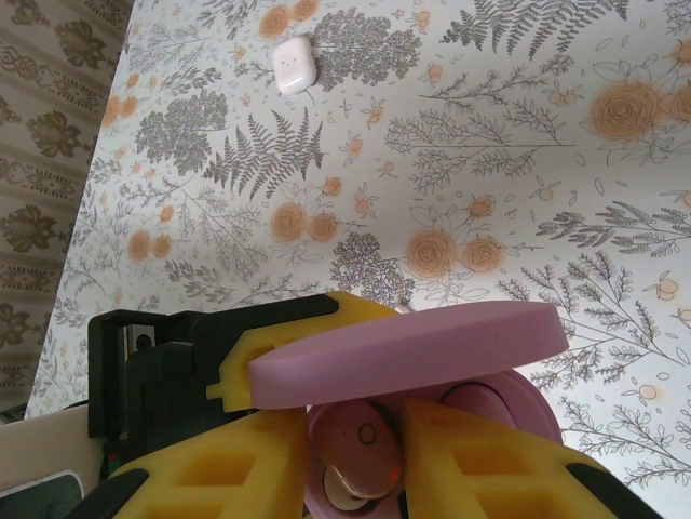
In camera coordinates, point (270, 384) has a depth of 7.1 cm.
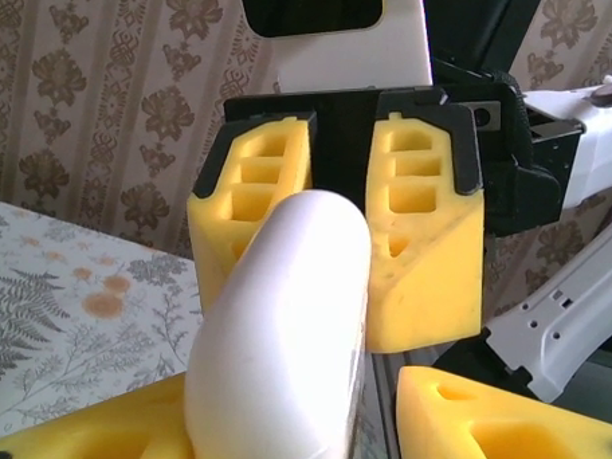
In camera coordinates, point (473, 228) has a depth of 10.9 cm.
